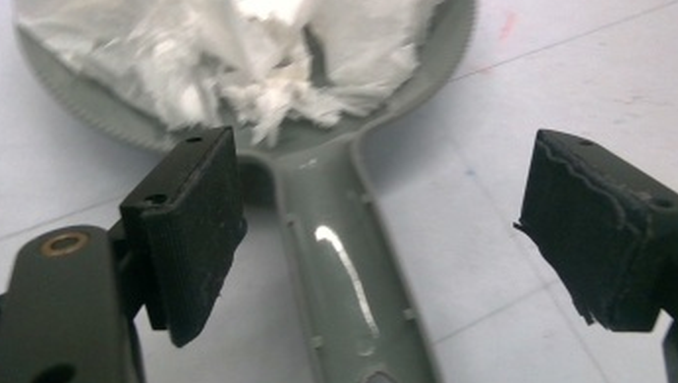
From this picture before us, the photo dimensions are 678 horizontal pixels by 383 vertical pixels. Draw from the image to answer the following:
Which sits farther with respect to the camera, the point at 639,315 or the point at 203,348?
the point at 203,348

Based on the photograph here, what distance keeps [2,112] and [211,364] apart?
0.127m

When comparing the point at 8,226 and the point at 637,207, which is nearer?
the point at 637,207

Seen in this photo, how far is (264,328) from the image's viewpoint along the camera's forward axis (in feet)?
0.439

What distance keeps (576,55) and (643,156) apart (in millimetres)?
55

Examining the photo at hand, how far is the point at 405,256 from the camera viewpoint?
146 millimetres

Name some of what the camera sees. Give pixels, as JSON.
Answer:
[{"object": "paper", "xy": [236, 40]}]

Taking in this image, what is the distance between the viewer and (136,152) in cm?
16.1

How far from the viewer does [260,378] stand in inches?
5.01

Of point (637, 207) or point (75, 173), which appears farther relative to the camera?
point (75, 173)

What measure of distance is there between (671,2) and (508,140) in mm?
127

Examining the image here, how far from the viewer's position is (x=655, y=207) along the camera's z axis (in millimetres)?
72

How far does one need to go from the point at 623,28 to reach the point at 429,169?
0.128 m

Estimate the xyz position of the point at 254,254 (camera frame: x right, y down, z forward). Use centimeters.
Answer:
(-2.8, 2.1, 14.5)

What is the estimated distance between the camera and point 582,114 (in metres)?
0.173

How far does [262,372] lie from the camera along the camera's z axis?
0.420 feet

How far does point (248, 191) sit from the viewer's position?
0.153 meters

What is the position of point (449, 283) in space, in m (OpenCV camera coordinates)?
(0.037, 0.031, 0.141)
